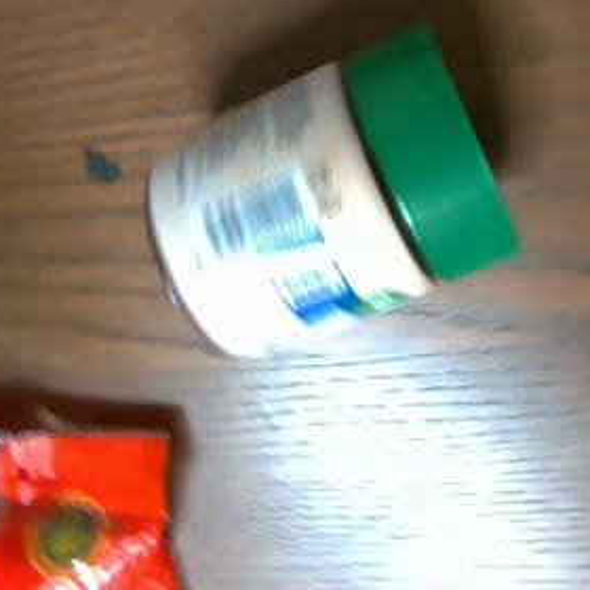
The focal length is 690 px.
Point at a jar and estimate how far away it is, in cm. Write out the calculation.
Pixel: (329, 207)
Edge pixels: (166, 277), (472, 135)
Apparent span = sqrt((472 - 166)^2 + (277 - 135)^2) = 337 px
Physical span ≈ 8.0 cm
Distance from the camera = focal length * physical span / apparent span = 690 * 8.0 / 337 = 16.4 cm
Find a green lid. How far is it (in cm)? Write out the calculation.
Pixel: (418, 133)
Edge pixels: (380, 45), (475, 268)
Apparent span = sqrt((475 - 380)^2 + (268 - 45)^2) = 242 px
Physical span ≈ 5.7 cm
Distance from the camera = focal length * physical span / apparent span = 690 * 5.7 / 242 = 16.3 cm
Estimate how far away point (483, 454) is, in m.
0.232
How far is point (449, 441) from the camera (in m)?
0.233
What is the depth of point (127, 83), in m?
0.233
